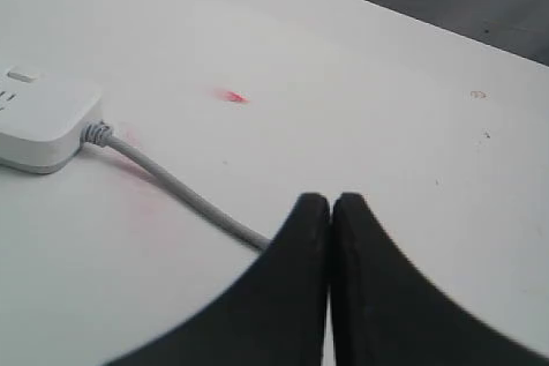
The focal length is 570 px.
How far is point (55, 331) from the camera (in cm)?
27.0
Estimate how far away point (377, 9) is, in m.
0.677
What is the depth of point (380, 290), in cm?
7.8
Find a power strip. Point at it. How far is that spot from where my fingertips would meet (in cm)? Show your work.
Where the fingertips would meet: pixel (330, 262), depth ≈ 12.0 cm
Power strip: pixel (22, 117), depth ≈ 34.1 cm
Ahead = object depth - fingertip depth = 34.1 - 12.0 = 22.1 cm
Right of the fingertips ≈ -18.0 cm
Down from the fingertips ≈ -2.5 cm
Total distance = √(ahead² + right² + down²) = √(22.1² + (-18.0)² + (-2.5)²) = 28.6 cm
